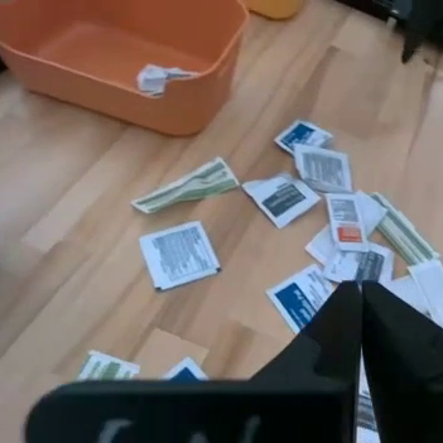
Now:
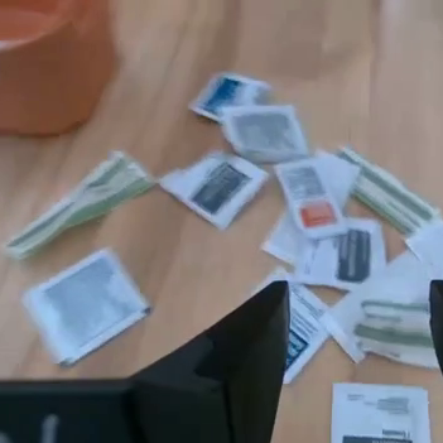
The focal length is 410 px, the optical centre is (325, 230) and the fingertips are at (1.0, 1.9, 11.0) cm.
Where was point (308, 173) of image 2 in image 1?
[349, 204]
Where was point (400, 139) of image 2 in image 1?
[421, 197]
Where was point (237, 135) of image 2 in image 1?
[303, 166]
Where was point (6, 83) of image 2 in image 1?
[167, 99]
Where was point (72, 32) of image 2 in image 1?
[217, 73]
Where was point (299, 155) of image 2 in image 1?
[345, 191]
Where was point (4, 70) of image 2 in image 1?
[170, 90]
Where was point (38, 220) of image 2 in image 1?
[158, 191]
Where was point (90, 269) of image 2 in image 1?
[186, 232]
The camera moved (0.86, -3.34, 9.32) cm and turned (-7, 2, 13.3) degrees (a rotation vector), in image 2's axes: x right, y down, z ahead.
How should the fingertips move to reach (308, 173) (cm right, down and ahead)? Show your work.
Match in image 1: (349, 204)
Lens distortion: small
Without the rotation = (349, 204) rotated by (7, -2, -13.3) degrees = (322, 150)
Disparity in y = 150 - 173 = -23 px
Pixels from centre = 150 - 230 = -80 px
Depth = (focal length · move down - pixels from centre · move ahead) / disparity = (410 · (-3.34) - (-80) · 9.32) / (-23) = (-1369.4 - (-745.6)) / (-23) = -623.8 / (-23) = 27.1 cm
Right of the camera = (x - centre x) · depth / focal length = (308 - 325) · 27.1 / 410 = -1.1 cm
Down from the camera = (y - centre y) · depth / focal length = (173 - 230) · 27.1 / 410 = -3.8 cm
Offset = (right, down, depth) - fingertips = (-1.1, -3.8, 27.1) - (1.0, 1.9, 11.0) = (-2.1, -5.7, 16.1) cm
Is that point where the fingertips would close? no
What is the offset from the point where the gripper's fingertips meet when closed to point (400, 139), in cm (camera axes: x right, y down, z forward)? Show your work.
Match in image 1: (421, 197)
Lens distortion: small, but there's too little parallax to triangulate reliably
Estimated depth ≈ 31.6 cm
Right of the camera = (x - centre x) · depth / focal length = (400 - 325) · 31.6 / 410 = 5.8 cm
Down from the camera = (y - centre y) · depth / focal length = (139 - 230) · 31.6 / 410 = -7.0 cm
Offset = (right, down, depth) - fingertips = (5.8, -7.0, 31.6) - (1.0, 1.9, 11.0) = (4.8, -8.9, 20.6) cm
Is that point where the fingertips would close? no
